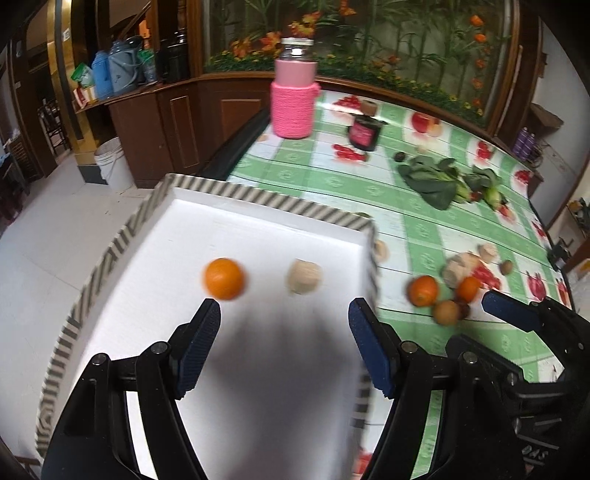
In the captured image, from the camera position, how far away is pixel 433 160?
336mm

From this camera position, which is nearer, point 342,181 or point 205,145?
point 342,181

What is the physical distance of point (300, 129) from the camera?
0.364 metres

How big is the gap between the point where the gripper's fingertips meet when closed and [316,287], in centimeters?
7.1

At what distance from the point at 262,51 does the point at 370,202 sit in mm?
1115

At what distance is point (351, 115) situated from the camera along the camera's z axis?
45.0cm

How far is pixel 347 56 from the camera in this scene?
0.857 m

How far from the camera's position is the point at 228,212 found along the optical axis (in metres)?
0.238

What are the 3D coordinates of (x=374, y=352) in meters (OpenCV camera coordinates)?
(0.036, 0.045, 0.079)

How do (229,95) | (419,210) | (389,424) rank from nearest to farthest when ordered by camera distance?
(389,424) → (419,210) → (229,95)

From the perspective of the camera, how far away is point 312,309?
18.3 cm

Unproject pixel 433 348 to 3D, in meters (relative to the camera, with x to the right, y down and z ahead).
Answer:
(0.141, 0.100, 0.162)

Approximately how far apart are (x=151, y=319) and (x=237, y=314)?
0.075 meters

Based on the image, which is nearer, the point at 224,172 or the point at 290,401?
the point at 290,401

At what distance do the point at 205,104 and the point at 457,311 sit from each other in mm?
1407

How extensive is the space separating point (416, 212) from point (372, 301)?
0.605 feet

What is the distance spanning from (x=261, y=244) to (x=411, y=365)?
17.5 centimetres

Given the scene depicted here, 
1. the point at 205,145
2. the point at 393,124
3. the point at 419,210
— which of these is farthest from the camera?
the point at 205,145

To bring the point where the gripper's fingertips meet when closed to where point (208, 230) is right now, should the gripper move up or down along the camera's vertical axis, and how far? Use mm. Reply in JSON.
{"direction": "up", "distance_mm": 46}

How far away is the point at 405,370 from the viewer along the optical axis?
0.209ft

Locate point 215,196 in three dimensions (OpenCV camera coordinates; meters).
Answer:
(-0.072, -0.048, 0.231)

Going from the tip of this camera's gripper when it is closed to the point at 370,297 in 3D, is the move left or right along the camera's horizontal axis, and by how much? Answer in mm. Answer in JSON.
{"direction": "right", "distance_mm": 69}

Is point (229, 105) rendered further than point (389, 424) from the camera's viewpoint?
Yes

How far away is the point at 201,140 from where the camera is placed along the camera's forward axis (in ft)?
4.206

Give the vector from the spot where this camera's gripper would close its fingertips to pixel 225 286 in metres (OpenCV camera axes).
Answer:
(-0.043, -0.002, 0.034)

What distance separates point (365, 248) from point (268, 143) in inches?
10.12

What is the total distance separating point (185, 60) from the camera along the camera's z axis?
0.846 meters
